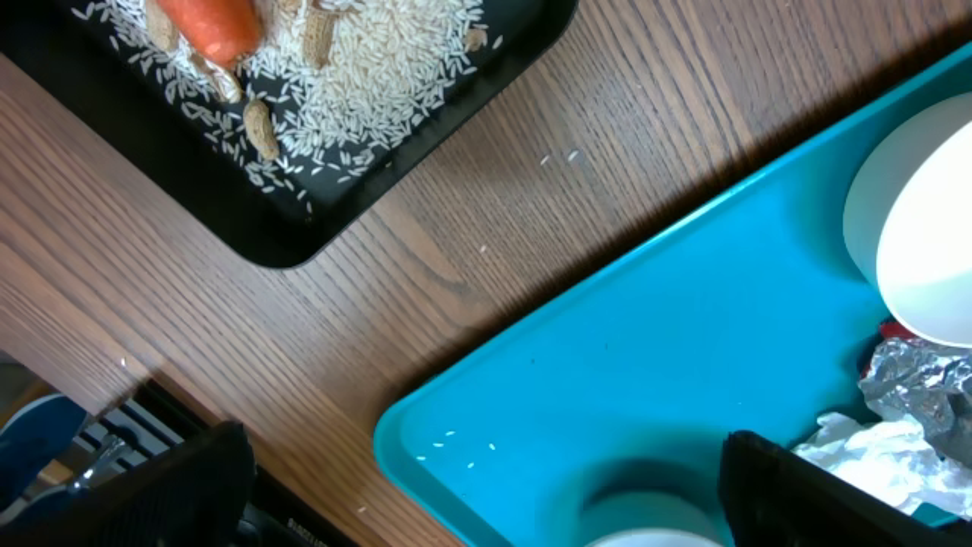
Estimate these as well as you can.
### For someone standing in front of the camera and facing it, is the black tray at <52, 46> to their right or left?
right

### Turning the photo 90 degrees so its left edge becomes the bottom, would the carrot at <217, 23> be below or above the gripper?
below

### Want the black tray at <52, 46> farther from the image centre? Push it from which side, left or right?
right

